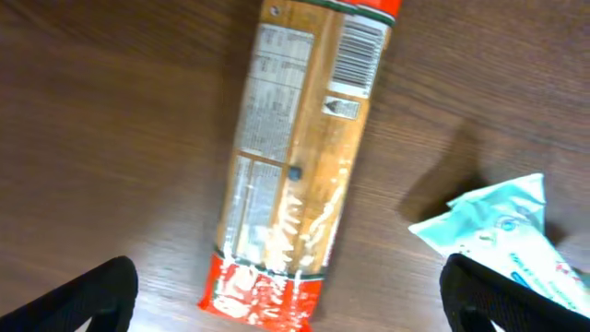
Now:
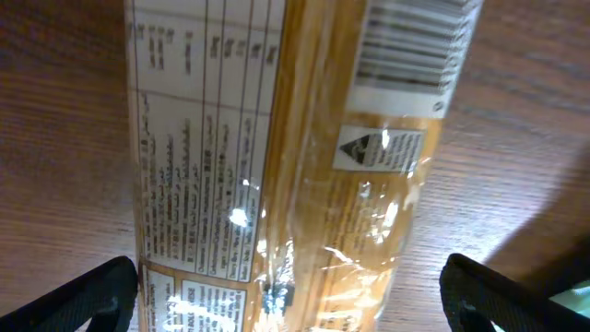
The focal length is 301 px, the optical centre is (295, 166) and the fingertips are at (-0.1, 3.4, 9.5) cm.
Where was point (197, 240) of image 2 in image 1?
[264, 141]
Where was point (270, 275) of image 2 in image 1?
[293, 160]
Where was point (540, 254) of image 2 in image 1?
[438, 191]
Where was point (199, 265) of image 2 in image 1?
[263, 152]
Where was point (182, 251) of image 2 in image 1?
[257, 146]
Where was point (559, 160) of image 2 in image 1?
[440, 135]
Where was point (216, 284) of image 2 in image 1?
[269, 163]
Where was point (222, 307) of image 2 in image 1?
[271, 175]
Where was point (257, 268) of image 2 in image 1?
[288, 156]
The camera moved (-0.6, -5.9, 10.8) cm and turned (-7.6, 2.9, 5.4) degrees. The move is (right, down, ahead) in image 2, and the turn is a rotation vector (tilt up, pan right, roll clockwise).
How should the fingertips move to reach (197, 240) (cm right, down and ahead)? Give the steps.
Match in image 1: (264, 141)
Lens distortion: small
Without the rotation = (264, 141) rotated by (7.6, -2.9, -5.4) degrees = (244, 104)
Parallax in y = 104 - 240 = -136 px
Pixels from centre = 104 - 166 = -62 px
Depth = (focal length · move down - pixels from centre · move ahead) / parallax = (301 · (-5.9) - (-62) · 10.8) / (-136) = (-1775.9 - (-669.6)) / (-136) = -1106.3 / (-136) = 8.1 cm
Right of the camera = (x - centre x) · depth / focal length = (197 - 295) · 8.1 / 301 = -2.6 cm
Down from the camera = (y - centre y) · depth / focal length = (240 - 166) · 8.1 / 301 = 2.0 cm
Offset = (right, down, depth) - fingertips = (-2.6, 2.0, 8.1) - (-0.1, 3.4, 9.5) = (-2.5, -1.4, -1.4) cm
Between the fingers? no
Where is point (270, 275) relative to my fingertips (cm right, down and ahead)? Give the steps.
Match in image 1: (293, 160)
Lens distortion: small
Without the rotation = (293, 160) rotated by (7.6, -2.9, -5.4) degrees = (275, 121)
Parallax in y = 121 - 275 = -154 px
Pixels from centre = 121 - 166 = -45 px
Depth = (focal length · move down - pixels from centre · move ahead) / parallax = (301 · (-5.9) - (-45) · 10.8) / (-154) = (-1775.9 - (-486)) / (-154) = -1289.9 / (-154) = 8.4 cm
Right of the camera = (x - centre x) · depth / focal length = (270 - 295) · 8.4 / 301 = -0.7 cm
Down from the camera = (y - centre y) · depth / focal length = (275 - 166) · 8.4 / 301 = 3.0 cm
Offset = (right, down, depth) - fingertips = (-0.7, 3.0, 8.4) - (-0.1, 3.4, 9.5) = (-0.6, -0.4, -1.1) cm
Between the fingers? yes
